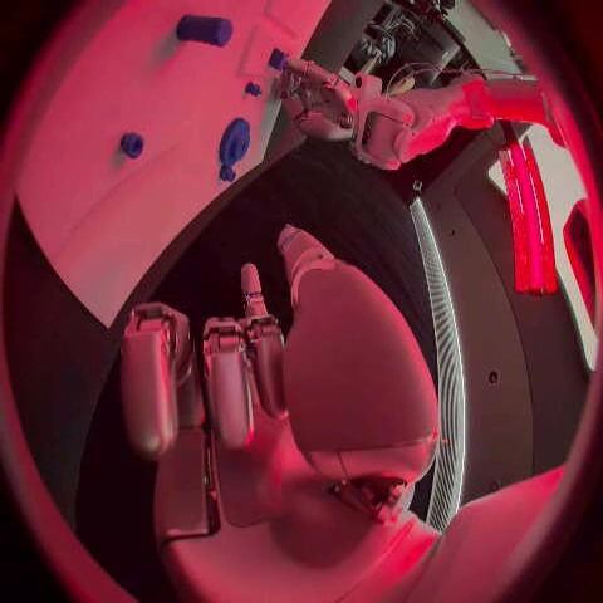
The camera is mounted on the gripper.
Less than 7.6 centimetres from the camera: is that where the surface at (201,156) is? no
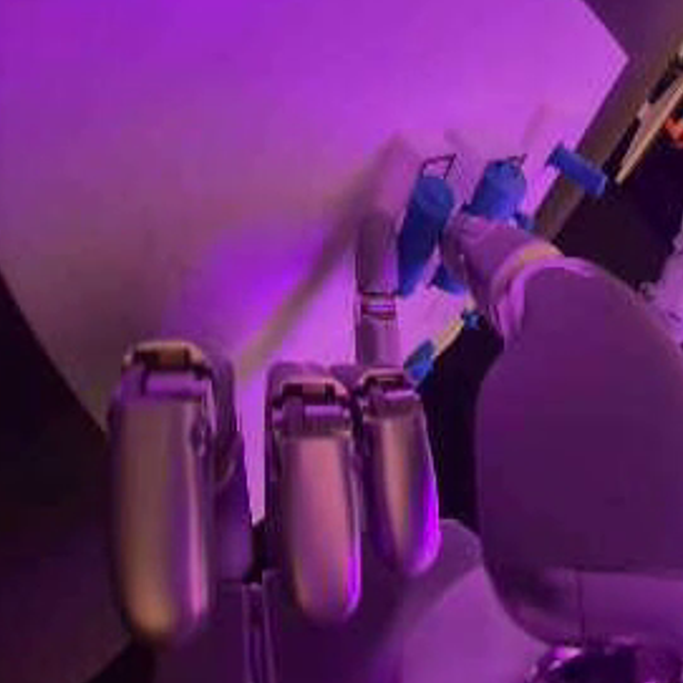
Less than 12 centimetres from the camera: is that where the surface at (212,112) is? yes
